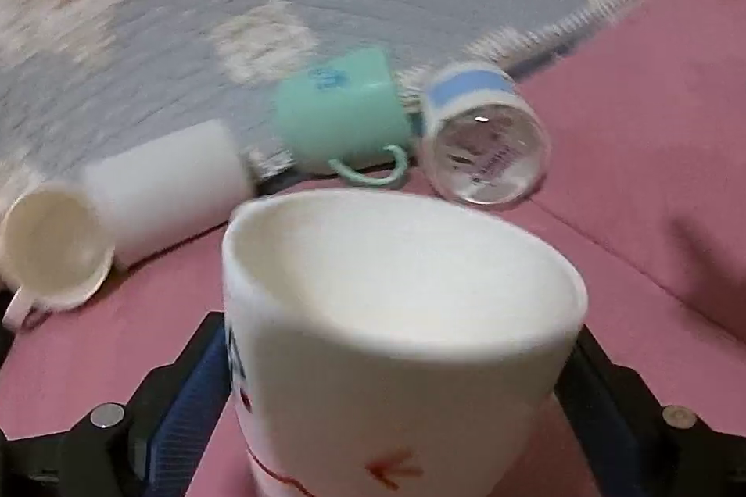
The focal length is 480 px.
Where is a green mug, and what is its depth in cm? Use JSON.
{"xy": [340, 118], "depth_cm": 32.5}
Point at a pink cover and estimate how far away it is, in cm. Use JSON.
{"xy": [665, 146], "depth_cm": 29.4}
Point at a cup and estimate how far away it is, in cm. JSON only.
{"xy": [53, 248], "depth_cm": 26.7}
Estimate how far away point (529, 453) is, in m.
0.166
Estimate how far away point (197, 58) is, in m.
0.413
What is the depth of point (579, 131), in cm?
34.6
